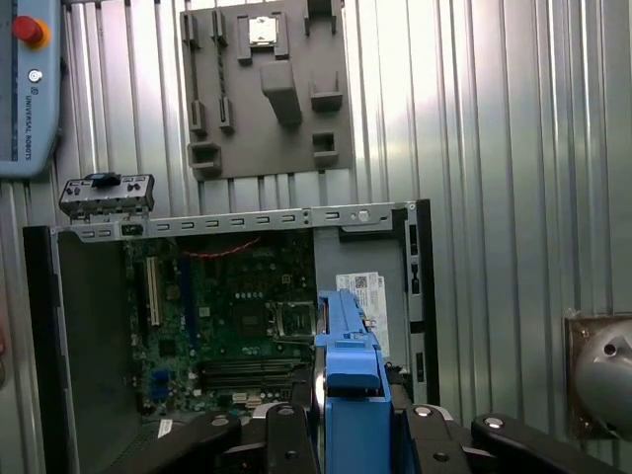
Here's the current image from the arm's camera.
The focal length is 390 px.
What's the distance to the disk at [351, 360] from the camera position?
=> ~128 mm
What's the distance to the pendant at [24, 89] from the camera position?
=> ~480 mm
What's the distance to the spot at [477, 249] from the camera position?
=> ~501 mm
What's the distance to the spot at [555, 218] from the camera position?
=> ~496 mm
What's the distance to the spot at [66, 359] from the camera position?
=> ~354 mm
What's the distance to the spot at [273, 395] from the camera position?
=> ~494 mm
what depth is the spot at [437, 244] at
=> ~503 mm
